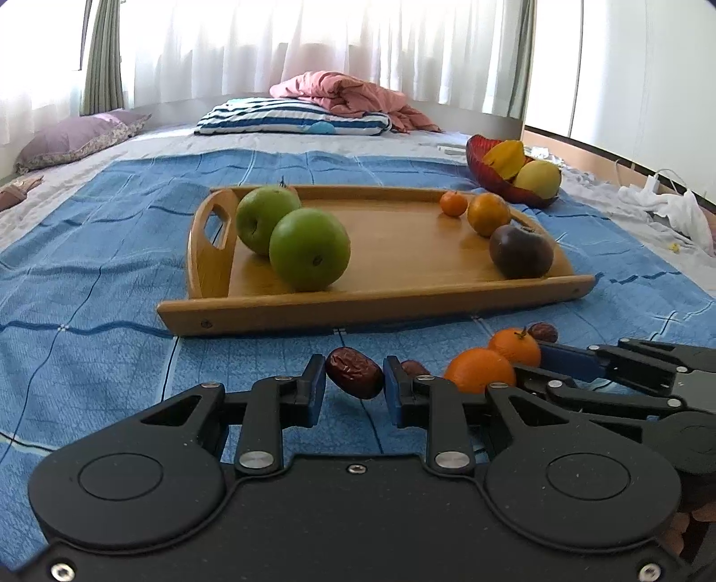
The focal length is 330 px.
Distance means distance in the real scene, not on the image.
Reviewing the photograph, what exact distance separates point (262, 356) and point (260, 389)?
104 millimetres

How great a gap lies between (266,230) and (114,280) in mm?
149

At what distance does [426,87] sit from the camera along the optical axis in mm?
1552

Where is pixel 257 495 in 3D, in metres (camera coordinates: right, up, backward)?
(-0.018, -0.039, -0.050)

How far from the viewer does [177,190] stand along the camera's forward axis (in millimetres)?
388

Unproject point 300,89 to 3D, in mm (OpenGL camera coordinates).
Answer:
(-215, 735, -1119)

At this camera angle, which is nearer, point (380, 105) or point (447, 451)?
point (447, 451)

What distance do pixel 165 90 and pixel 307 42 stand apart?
0.75 metres

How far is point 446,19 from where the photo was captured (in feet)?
4.42

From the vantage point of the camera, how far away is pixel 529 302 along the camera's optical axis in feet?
0.86

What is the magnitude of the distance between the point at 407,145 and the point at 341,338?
95.1 cm

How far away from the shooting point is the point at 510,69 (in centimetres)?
153.3

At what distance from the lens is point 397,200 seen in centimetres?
44.7

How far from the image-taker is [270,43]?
129.2 centimetres

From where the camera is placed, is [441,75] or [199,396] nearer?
[199,396]

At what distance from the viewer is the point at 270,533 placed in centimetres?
4.1

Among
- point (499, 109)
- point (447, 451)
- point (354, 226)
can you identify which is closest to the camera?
point (447, 451)

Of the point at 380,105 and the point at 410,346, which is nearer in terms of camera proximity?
the point at 410,346

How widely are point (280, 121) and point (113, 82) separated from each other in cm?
99.2

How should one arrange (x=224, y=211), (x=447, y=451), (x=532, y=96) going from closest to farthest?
(x=447, y=451), (x=224, y=211), (x=532, y=96)

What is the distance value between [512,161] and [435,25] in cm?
138.6

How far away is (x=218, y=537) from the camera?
0.124 ft

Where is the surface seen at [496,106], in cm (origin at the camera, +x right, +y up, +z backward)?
(82.4, 102.8, -164.8)
